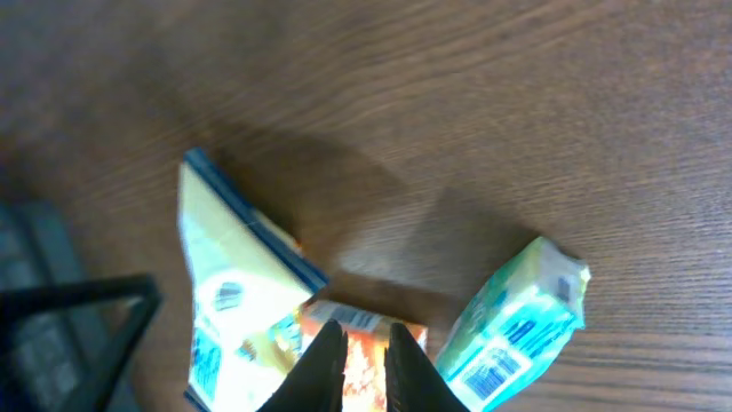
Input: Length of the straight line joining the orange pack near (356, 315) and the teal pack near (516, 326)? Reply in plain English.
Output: Straight line: 4.2 inches.
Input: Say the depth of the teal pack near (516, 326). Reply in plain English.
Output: That's 5.3 inches.
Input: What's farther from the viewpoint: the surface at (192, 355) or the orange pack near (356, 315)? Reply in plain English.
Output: The surface at (192, 355) is further away.
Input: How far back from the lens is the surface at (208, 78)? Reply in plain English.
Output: It's about 9.7 inches away.
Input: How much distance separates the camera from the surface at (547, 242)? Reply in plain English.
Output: The depth is 6.6 inches.
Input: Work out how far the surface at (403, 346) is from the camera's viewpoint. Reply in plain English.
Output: Looks like 3.1 inches.
